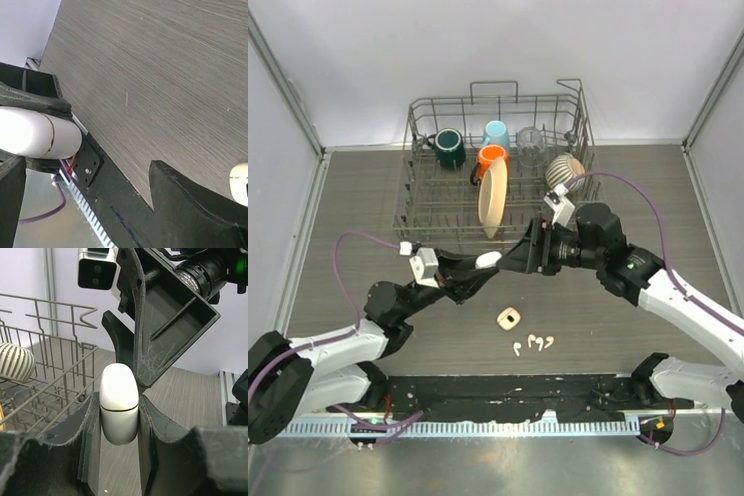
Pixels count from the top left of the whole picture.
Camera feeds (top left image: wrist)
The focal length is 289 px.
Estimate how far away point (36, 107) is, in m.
0.155
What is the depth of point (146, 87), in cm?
42.8
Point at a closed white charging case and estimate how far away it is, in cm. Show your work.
Position in the image: (28, 132)
Edges: (25, 156), (34, 111)
Size in pixels = sqrt((34 - 25)^2 + (156 - 111)^2) = 46 px
True size ≈ 2.2 cm
Distance from the camera = focal length * true size / size in pixels = 289 * 2.2 / 46 = 13.8 cm
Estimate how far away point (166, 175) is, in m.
0.115
